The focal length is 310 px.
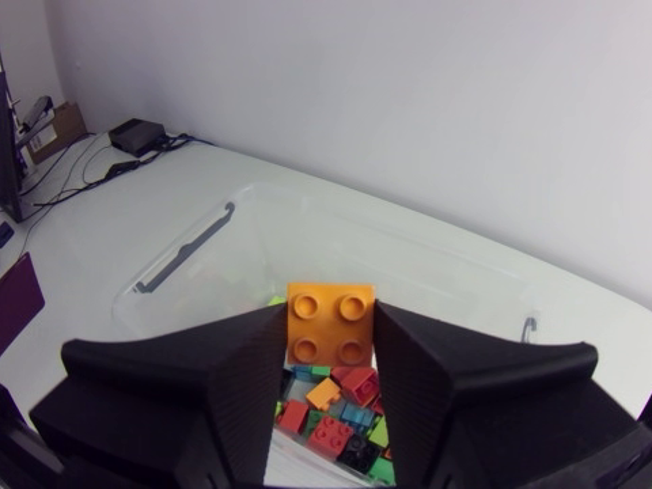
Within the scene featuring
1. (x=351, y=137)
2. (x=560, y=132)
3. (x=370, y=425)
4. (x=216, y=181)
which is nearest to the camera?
(x=370, y=425)

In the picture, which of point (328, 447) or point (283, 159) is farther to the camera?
point (283, 159)

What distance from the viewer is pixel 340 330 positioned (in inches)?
3.95

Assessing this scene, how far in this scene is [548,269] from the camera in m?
0.42

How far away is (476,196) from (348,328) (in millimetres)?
444

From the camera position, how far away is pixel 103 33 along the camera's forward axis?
29.76 inches

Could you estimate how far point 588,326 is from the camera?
33.0cm

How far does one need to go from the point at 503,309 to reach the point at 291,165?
1.795 ft

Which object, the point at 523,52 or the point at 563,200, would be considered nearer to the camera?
the point at 523,52

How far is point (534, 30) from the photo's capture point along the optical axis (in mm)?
249

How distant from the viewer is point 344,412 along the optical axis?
269mm

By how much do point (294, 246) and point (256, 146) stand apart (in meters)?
0.46

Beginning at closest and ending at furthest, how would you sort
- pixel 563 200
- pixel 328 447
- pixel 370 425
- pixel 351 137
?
pixel 328 447, pixel 370 425, pixel 563 200, pixel 351 137

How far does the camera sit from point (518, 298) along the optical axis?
19.7 cm

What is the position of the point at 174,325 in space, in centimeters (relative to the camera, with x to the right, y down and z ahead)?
(-13.9, 7.6, 25.5)

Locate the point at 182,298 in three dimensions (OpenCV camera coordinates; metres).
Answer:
(-0.131, 0.050, 0.259)

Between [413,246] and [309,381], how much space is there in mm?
190

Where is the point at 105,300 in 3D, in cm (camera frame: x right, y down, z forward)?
(-36.0, 9.7, 40.5)

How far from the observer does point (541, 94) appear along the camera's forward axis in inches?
11.78

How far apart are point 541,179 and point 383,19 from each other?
33.3cm

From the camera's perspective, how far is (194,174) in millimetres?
655

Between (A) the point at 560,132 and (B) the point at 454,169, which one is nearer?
(A) the point at 560,132

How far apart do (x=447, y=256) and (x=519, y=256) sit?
0.32 metres
